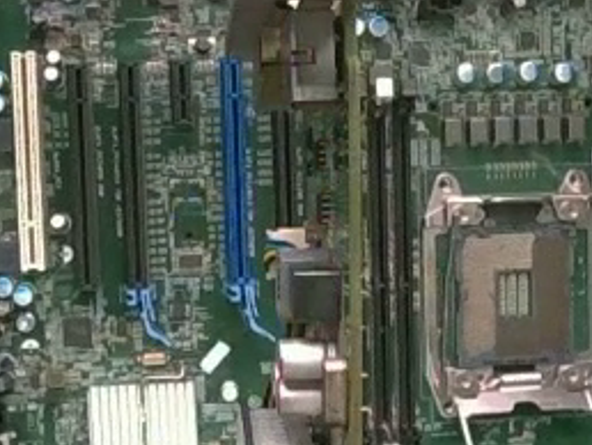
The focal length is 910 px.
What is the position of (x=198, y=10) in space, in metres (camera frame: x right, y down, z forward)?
(-0.040, -0.086, 0.365)

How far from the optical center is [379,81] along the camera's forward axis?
1.171ft

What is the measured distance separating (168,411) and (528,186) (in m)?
0.176

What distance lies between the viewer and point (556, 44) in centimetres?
38.5

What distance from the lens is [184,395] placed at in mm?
367

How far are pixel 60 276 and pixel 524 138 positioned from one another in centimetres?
19.8

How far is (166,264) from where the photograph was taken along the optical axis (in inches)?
14.44

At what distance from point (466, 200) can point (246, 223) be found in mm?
92

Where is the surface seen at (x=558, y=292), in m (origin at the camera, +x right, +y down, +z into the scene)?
(0.110, 0.030, 0.389)

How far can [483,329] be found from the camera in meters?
0.384

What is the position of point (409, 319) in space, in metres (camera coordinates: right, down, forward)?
(0.047, 0.041, 0.381)

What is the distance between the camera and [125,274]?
1.196ft

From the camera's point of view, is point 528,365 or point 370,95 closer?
point 370,95

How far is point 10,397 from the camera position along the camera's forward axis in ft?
1.183

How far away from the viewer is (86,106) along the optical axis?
0.356m

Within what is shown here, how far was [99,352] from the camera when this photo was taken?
365 millimetres

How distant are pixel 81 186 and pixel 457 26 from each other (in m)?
0.168

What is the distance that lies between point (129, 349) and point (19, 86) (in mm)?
114

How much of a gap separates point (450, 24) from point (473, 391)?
0.152m
